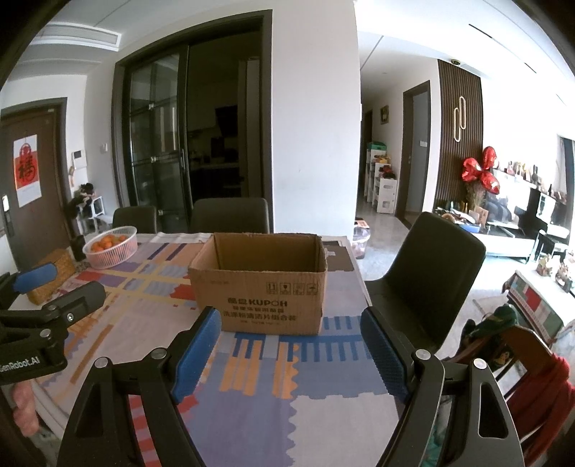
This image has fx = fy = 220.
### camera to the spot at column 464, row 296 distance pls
1.7 ft

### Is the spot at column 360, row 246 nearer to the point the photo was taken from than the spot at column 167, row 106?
no

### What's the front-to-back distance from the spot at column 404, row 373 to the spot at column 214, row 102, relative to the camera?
4.6 ft

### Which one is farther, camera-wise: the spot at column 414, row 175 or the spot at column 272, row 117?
the spot at column 414, row 175

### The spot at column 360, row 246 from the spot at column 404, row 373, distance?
7.0 ft

